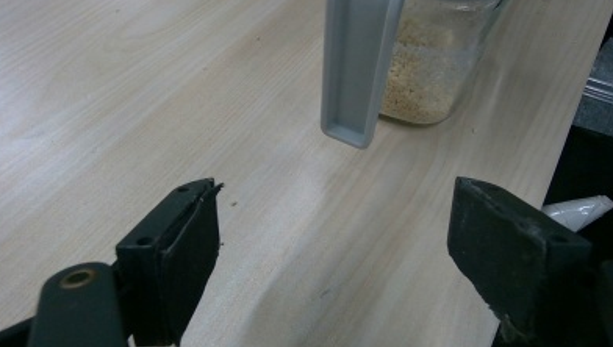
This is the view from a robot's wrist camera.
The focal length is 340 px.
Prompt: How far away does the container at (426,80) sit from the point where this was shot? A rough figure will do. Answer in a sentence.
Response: I'd say 6 inches.

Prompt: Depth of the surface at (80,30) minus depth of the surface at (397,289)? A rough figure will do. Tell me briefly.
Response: Just about 4 inches.

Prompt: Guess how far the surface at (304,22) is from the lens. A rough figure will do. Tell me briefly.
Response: Close to 9 inches.

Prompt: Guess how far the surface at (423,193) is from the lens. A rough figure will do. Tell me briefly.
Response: Somewhere near 6 inches.

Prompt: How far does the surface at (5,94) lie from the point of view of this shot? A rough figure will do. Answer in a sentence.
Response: I'd estimate 8 inches.

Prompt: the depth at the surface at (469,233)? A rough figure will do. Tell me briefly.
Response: Estimated at 3 inches.

